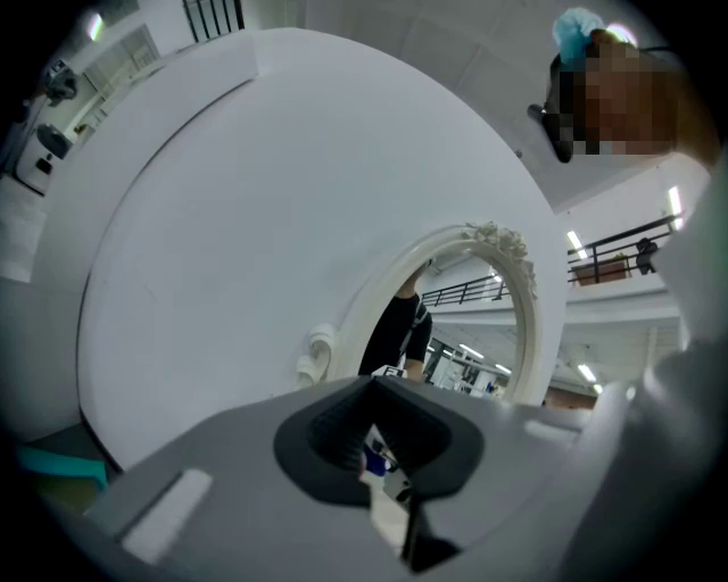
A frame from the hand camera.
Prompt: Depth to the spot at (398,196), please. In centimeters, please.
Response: 34.0 cm

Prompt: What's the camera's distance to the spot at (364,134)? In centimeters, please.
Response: 36.3 cm

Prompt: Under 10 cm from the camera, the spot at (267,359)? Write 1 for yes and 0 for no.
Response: 0

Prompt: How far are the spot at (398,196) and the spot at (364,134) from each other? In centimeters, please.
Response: 22.5 cm

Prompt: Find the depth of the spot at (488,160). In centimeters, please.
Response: 45.7 cm

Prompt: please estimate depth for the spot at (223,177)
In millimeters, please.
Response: 299 mm

